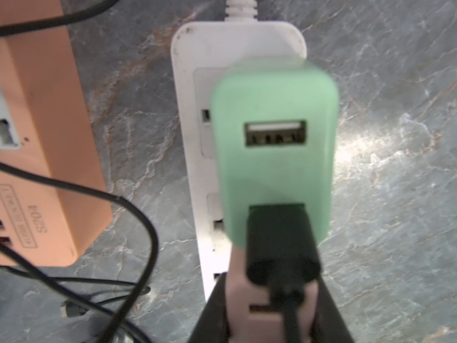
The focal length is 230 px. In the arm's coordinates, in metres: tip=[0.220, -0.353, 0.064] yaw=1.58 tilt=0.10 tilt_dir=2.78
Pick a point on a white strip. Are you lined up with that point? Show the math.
White strip: at (193, 64)
Going straight down, the gripper lands at: (258, 206)
Gap right in the picture ≈ -0.024 m
Gap up in the picture ≈ 0.078 m
Picture right, in the arm's axes = (cos(yaw), sin(yaw)) = (cos(1.58), sin(1.58)) = (-0.009, 1.000)
Picture up, in the arm's axes = (-sin(yaw), cos(yaw)) = (-1.000, -0.009)
Move = gap right × picture right + gap up × picture up = -0.024 × (-0.009, 1.000) + 0.078 × (-1.000, -0.009) = (-0.078, -0.025) m
Target = tip + move = (0.220, -0.353) + (-0.078, -0.025) = (0.142, -0.378) m
Distance to move = √((-0.078)² + (-0.025)²) = 0.082 m
Lined up (within 0.02 m)? 0.082 ≥ 0.02, so no
